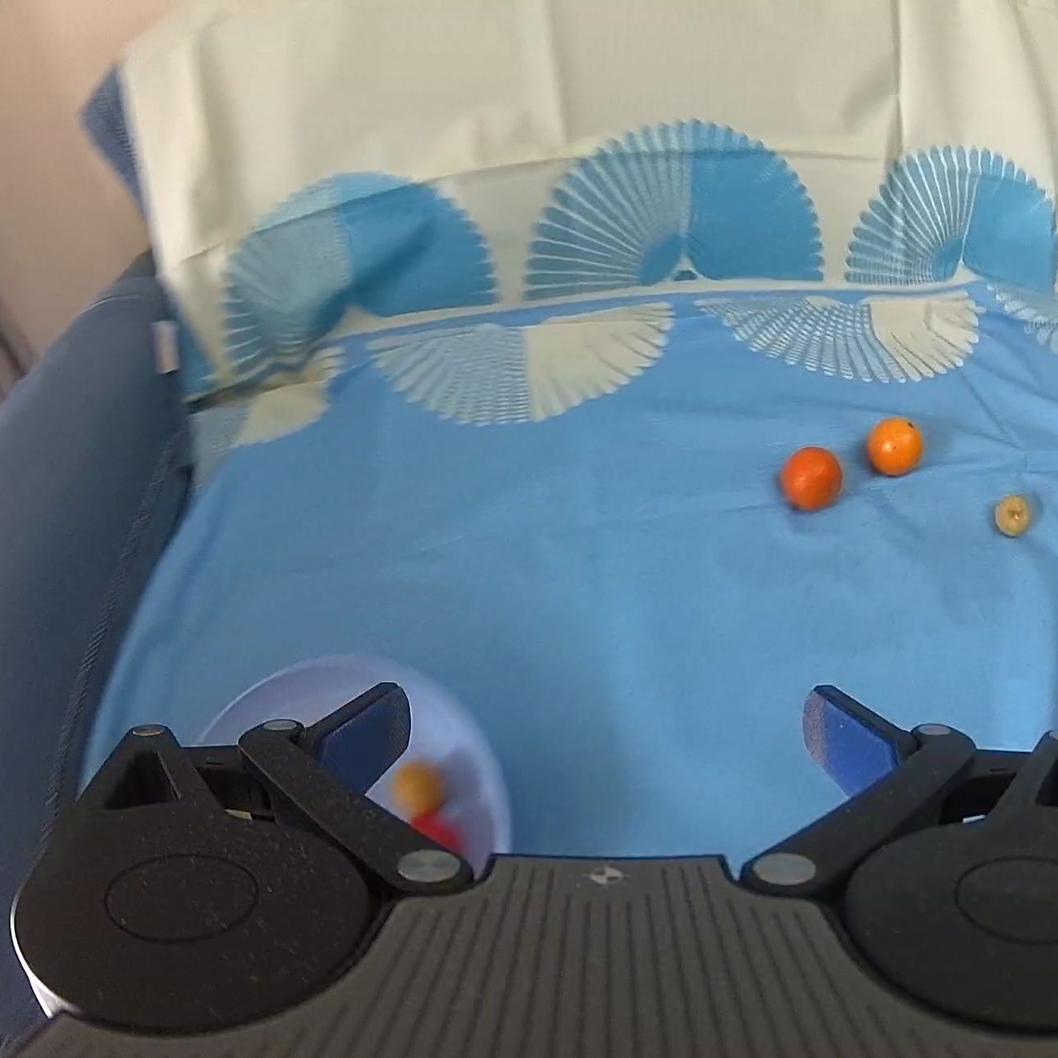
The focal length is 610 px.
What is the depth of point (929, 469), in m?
0.366
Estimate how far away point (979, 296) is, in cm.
46.7
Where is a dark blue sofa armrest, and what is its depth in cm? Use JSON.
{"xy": [114, 456], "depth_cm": 35.3}
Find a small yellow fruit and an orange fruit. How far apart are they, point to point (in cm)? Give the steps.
Small yellow fruit: pixel (1014, 509), depth ≈ 32.6 cm
Orange fruit: pixel (810, 475), depth ≈ 34.1 cm
Offset across the image ≈ 14.2 cm
Depth offset = 34.1 - 32.6 = 1.5 cm
Distance = √(offset across the image² + depth offset²) = √(14.2² + 1.5²) = 14.3 cm
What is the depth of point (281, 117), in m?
0.348
